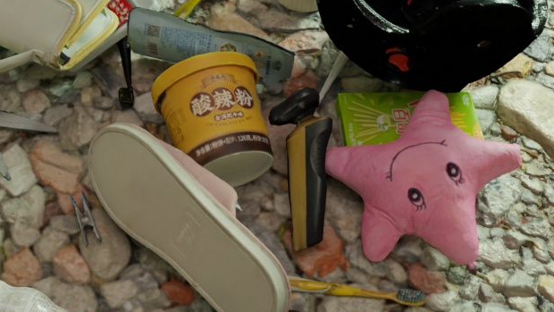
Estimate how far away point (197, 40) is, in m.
0.915
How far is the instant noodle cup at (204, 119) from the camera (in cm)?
87.1
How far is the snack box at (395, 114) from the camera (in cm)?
92.6
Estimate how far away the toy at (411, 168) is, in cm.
84.3
